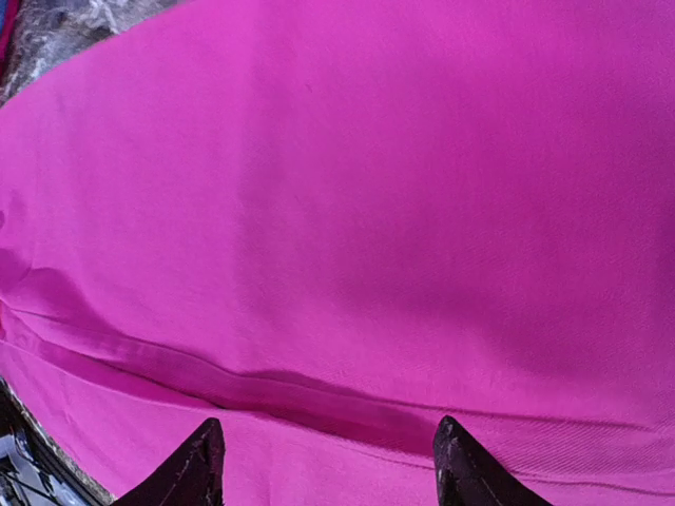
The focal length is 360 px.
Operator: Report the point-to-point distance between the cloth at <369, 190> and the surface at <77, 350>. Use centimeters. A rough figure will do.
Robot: about 26 centimeters
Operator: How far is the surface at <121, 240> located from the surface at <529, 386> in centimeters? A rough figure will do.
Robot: about 22 centimeters
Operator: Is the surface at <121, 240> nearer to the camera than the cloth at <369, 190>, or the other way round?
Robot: the cloth at <369, 190>
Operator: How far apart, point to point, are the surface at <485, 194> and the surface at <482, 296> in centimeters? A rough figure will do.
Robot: about 4 centimeters
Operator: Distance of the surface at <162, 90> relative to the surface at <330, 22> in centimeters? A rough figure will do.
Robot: about 10 centimeters
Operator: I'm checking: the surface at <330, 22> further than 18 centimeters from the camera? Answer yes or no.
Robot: no
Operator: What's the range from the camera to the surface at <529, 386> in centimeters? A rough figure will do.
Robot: about 11 centimeters
